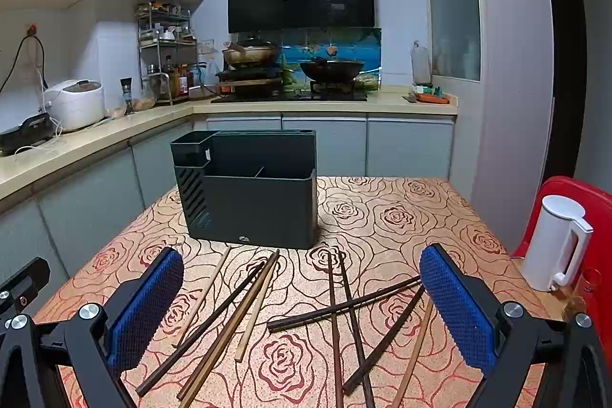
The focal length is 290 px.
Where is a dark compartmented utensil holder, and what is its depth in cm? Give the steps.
Pixel: (257, 199)
Endpoints: (244, 130), (245, 244)
Apparent size = sqrt((245 - 244)^2 + (244 - 130)^2) = 114 px
Physical size ≈ 17.4 cm
Depth = focal length * physical size / apparent size = 290 * 17.4 / 114 = 44.3 cm
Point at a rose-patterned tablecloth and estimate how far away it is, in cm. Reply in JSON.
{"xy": [400, 218], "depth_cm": 49.2}
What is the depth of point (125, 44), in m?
1.231
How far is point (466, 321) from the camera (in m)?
0.068
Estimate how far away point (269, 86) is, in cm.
140.6
